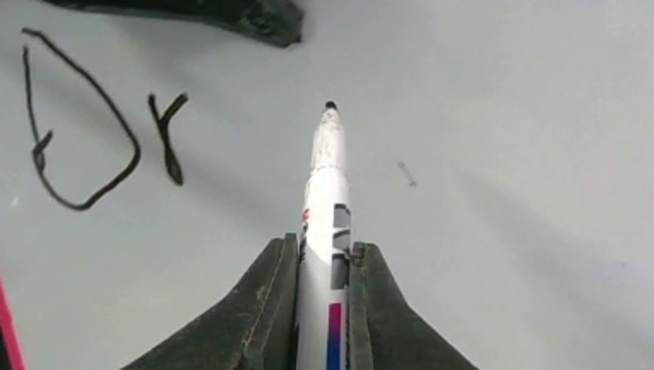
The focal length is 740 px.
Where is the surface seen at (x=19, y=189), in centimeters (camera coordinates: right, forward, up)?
(-12.1, 29.7, -0.1)

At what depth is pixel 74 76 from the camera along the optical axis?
0.895 feet

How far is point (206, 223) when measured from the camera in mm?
278

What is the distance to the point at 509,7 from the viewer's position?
220 millimetres

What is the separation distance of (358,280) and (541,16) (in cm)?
13.2

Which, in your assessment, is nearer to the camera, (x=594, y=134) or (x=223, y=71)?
(x=594, y=134)

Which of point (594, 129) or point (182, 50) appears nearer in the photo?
point (594, 129)

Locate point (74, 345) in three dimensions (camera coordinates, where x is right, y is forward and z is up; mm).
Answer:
(-106, 318, -67)

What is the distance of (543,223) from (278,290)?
14.6 cm

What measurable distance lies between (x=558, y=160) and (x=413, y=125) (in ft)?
0.156

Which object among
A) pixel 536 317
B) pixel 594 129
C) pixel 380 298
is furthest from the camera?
pixel 536 317

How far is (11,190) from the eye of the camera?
29.9cm

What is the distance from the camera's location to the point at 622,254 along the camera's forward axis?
0.236 metres

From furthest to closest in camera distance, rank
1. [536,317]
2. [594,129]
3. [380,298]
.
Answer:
1. [536,317]
2. [594,129]
3. [380,298]

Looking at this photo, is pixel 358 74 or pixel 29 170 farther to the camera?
pixel 29 170

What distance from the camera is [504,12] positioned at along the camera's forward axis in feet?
0.725

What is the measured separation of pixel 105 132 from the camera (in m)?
0.277

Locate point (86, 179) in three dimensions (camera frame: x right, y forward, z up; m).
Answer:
(-0.092, 0.287, 0.002)

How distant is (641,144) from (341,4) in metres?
0.103

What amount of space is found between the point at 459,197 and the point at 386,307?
0.472 ft

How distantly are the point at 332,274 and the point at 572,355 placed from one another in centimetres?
14.9

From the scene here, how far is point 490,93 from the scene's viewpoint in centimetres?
23.1

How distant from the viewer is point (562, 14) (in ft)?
0.710
